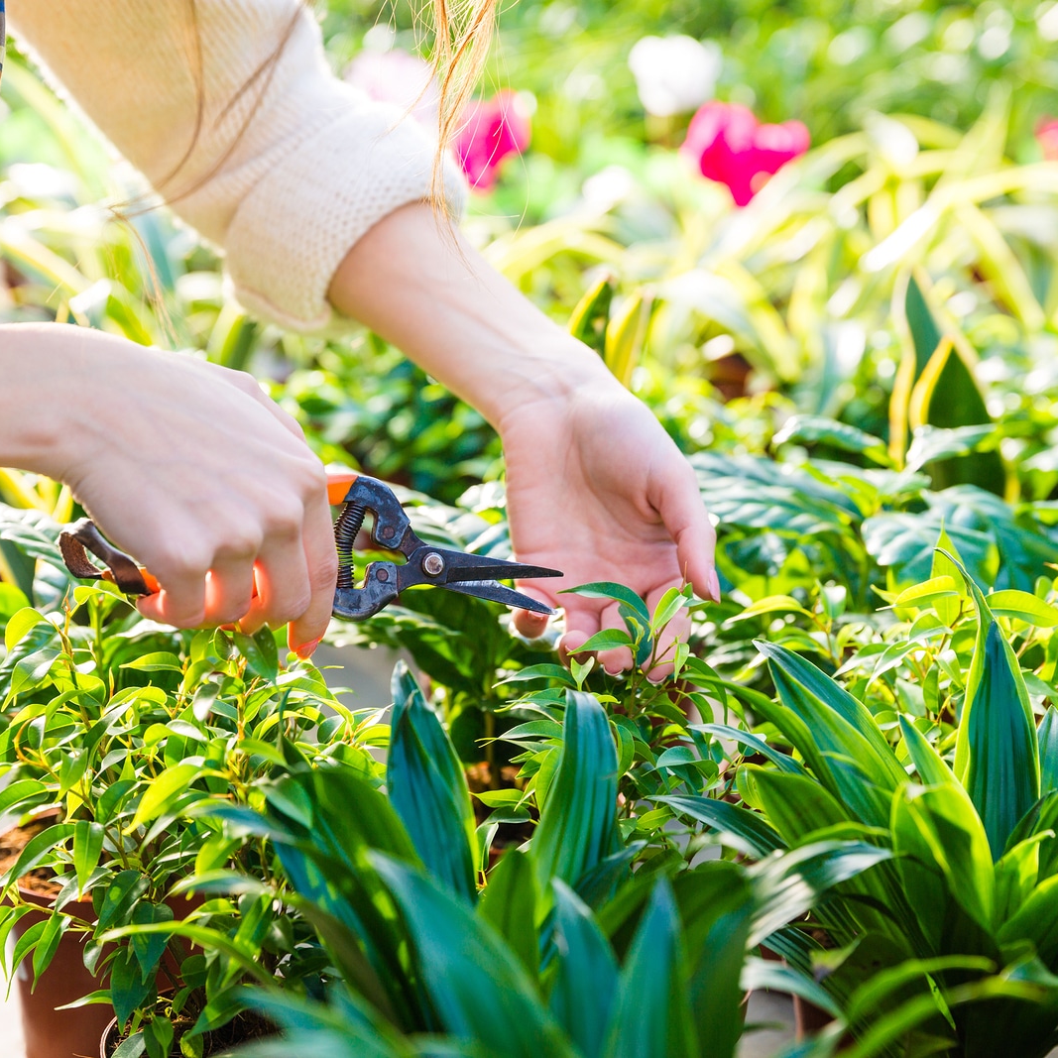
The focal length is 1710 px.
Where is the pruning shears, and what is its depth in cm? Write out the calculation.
Location: (343, 538)
Opposite edges: (58, 547), (557, 571)
Size in pixels = sqrt((557 - 58)^2 + (571 - 547)^2) = 500 px
Physical size ≈ 19.5 cm
Depth = focal length * physical size / size in pixels = 1710 * 19.5 / 500 = 66.7 cm
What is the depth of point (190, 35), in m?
0.73
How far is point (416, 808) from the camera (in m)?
0.53
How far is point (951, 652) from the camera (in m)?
0.63
